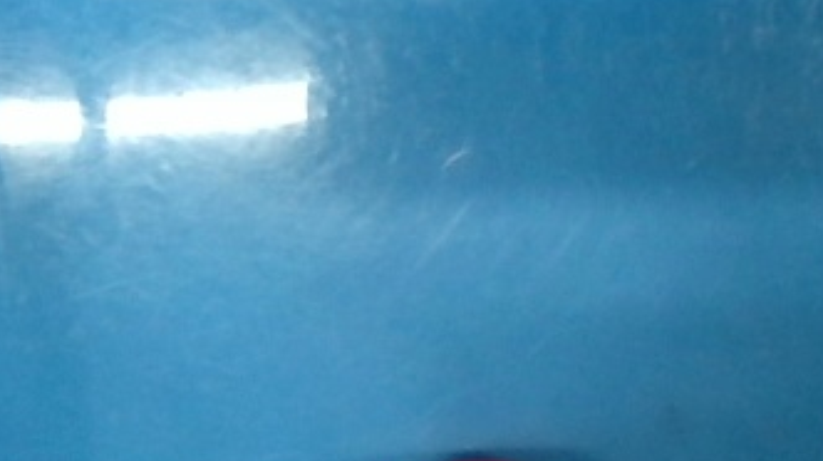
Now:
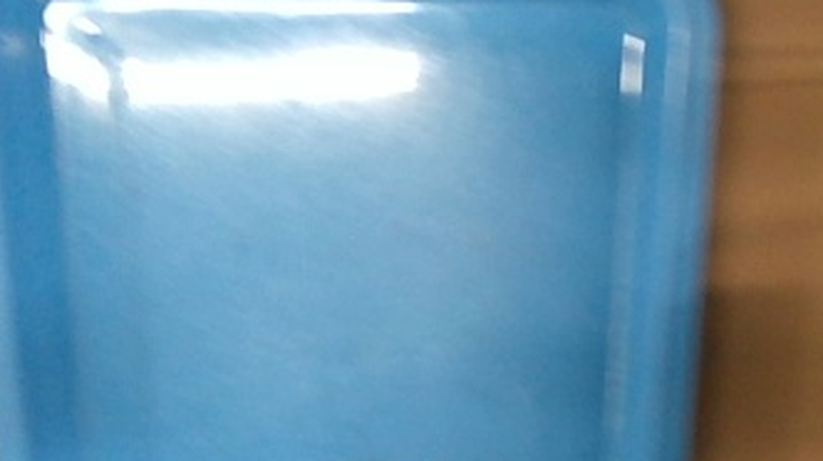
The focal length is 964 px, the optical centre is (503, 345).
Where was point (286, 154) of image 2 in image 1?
[417, 269]
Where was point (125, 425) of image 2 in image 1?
out of view
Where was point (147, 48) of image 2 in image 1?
[73, 39]
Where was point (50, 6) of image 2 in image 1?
out of view
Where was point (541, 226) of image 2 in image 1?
out of view
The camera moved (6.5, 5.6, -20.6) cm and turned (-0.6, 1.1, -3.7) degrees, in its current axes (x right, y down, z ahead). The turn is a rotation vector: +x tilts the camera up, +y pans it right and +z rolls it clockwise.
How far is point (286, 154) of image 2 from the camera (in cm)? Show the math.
In image 1: (417, 269)
Lens distortion: small
Without the rotation = (417, 269) rotated by (0.6, -1.1, 3.7) degrees = (404, 253)
Disparity in x = 404 - 286 = 118 px
Pixels from centre = 404 - 503 = -99 px
Depth = (focal length * move right - pixels from centre * move ahead) / disparity = (964 * 6.5 - (-99) * (-20.6)) / 118 = (6266 - 2039.4) / 118 = 4226.6 / 118 = 35.8 cm
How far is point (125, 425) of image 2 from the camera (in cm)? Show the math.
In image 1: out of view, so can't triangulate
Depth by eye: about 38.8 cm
